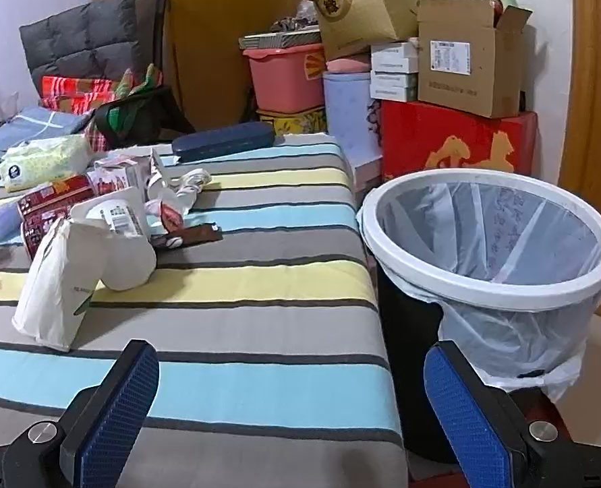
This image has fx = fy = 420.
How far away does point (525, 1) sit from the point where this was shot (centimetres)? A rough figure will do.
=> Around 77 centimetres.
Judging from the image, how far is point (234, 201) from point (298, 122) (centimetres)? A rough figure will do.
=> Around 86 centimetres.
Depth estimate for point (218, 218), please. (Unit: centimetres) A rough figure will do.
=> Around 38 centimetres.
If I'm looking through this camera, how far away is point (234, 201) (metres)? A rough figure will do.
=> Around 0.42 metres.
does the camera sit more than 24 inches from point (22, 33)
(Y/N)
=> Y.
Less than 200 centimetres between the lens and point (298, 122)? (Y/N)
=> Y.
